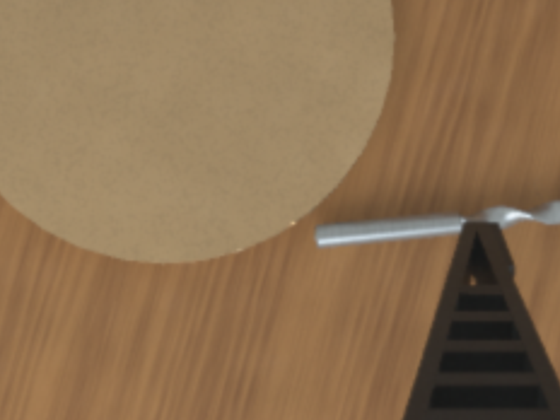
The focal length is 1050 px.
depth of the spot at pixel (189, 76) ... 22 cm
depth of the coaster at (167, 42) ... 22 cm
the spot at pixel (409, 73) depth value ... 22 cm
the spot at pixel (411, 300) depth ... 22 cm
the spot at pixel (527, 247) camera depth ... 22 cm
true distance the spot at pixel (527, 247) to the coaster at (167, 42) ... 9 cm
